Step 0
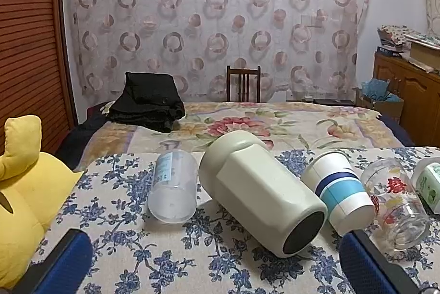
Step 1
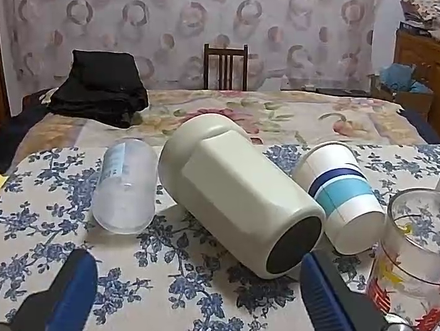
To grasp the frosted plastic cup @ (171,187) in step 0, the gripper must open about 5.1 cm.
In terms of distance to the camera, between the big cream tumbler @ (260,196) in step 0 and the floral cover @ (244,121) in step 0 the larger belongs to the floral cover.
